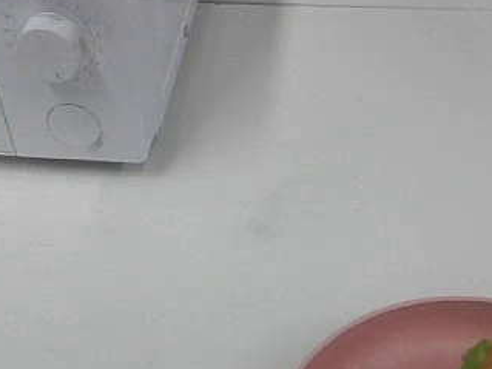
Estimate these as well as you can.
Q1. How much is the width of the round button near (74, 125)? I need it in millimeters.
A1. 35

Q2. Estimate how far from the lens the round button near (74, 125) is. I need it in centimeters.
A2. 51.2

